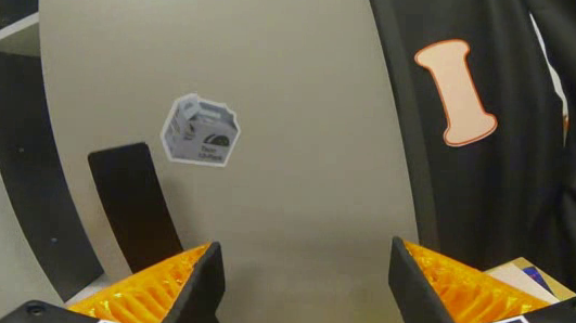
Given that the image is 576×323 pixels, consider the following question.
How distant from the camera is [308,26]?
250 millimetres

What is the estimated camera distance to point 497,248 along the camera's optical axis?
85.4 centimetres

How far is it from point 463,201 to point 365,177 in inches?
26.69

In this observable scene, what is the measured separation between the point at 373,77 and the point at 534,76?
0.817 metres

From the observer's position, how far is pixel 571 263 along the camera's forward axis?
2.538 ft

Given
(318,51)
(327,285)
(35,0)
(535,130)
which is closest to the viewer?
(318,51)

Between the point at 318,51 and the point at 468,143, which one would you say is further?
the point at 468,143

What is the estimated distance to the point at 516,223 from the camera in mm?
840

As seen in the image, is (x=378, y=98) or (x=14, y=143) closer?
(x=378, y=98)

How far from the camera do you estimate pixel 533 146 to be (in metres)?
0.799

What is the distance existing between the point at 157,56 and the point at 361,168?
192 millimetres

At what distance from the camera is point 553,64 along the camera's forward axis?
72.5 centimetres

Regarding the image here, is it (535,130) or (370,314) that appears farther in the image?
(535,130)

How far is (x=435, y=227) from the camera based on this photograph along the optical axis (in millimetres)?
304

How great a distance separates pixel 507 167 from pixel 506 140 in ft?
0.282

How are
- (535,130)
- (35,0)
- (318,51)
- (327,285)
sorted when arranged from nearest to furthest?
(318,51) < (327,285) < (35,0) < (535,130)

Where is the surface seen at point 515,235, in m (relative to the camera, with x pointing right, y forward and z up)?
(0.660, 0.847, -0.286)

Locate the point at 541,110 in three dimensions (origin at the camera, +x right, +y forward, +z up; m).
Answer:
(0.716, 0.775, 0.129)

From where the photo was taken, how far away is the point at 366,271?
0.302 meters

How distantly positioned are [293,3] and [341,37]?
0.163ft

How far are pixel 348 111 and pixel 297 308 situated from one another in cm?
21.2

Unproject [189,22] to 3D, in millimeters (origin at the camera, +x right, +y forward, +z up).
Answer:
(-78, 238, 119)

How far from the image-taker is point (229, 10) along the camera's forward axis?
0.241 meters
